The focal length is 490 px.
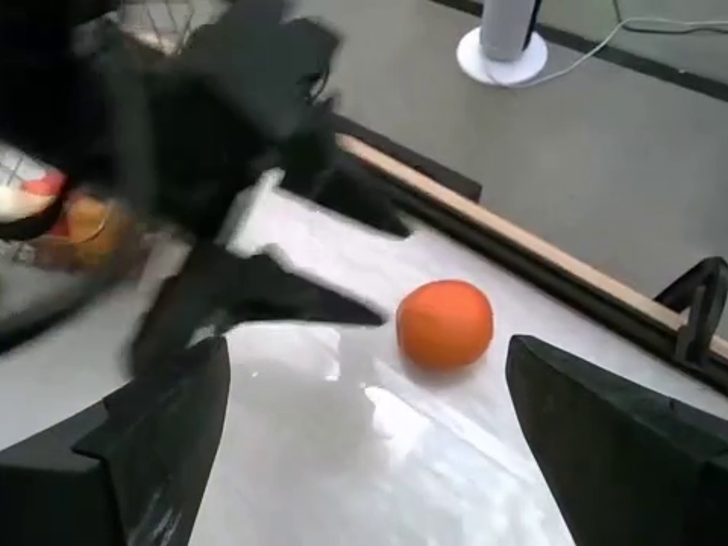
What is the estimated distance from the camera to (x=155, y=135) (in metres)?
0.191

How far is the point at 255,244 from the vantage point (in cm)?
50.1

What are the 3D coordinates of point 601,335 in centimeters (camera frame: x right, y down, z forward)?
(20.1, 5.4, 43.7)

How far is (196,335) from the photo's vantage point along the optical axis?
6.79 inches

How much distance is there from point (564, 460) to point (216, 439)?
6.5 centimetres

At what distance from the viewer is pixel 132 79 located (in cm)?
18.5

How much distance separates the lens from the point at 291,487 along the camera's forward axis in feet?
1.302

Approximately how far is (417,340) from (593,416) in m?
0.325

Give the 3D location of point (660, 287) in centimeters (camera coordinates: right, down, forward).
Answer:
(77.3, 3.8, 135.1)

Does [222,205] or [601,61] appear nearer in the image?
[222,205]

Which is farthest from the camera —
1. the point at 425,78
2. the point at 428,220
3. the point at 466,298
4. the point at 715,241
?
the point at 425,78

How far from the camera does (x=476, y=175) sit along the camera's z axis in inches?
61.50

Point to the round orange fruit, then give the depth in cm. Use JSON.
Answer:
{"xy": [445, 322], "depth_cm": 39.1}

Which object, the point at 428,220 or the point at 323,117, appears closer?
the point at 323,117

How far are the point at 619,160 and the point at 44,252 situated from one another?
1560mm

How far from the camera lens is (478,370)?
16.95 inches

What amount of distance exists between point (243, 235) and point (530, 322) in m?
0.289

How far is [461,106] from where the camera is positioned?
169.3cm
